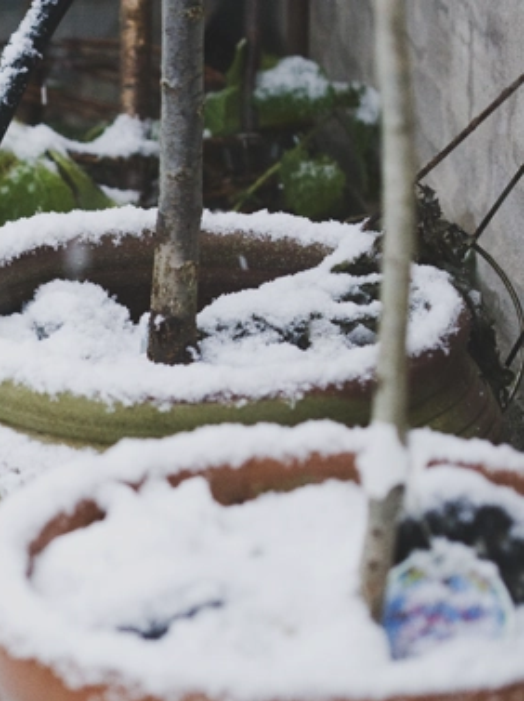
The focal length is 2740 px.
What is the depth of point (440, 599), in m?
1.355
